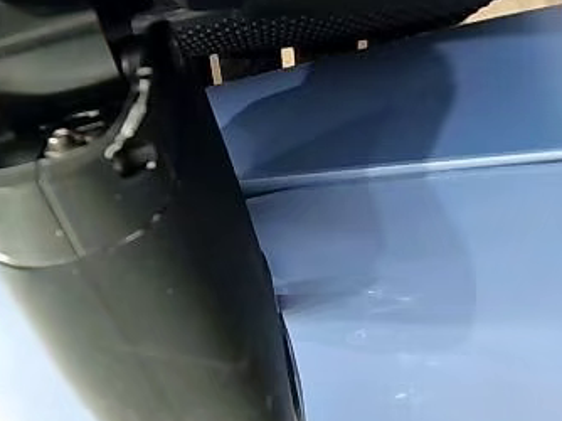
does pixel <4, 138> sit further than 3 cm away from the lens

yes

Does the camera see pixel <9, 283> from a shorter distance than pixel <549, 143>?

yes

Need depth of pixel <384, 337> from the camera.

12.9 cm.

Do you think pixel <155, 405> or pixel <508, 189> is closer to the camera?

Pixel <155, 405> is the nearer one.

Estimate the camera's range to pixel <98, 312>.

6.2 cm or so.

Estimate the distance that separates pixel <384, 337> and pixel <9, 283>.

9.3 cm or so.

